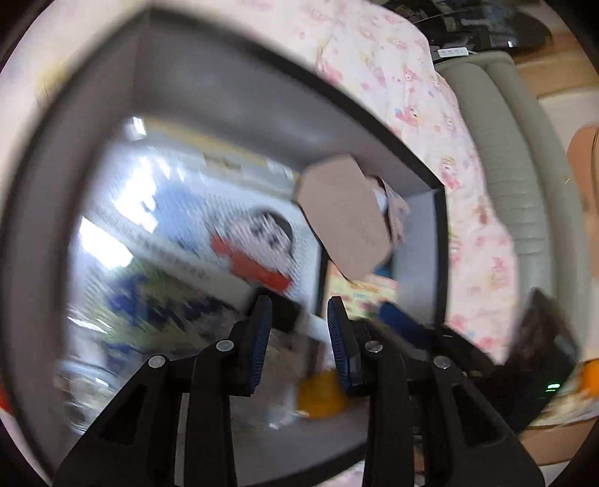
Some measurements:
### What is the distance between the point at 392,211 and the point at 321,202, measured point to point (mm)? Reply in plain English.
I get 79 millimetres.

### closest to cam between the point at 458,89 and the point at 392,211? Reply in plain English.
Looks like the point at 392,211.

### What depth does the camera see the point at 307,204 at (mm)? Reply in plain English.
I'd estimate 187 millimetres.

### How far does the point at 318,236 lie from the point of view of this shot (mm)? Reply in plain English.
The depth is 184 millimetres.

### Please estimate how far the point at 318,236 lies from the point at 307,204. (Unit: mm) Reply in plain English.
I'd say 28 millimetres.

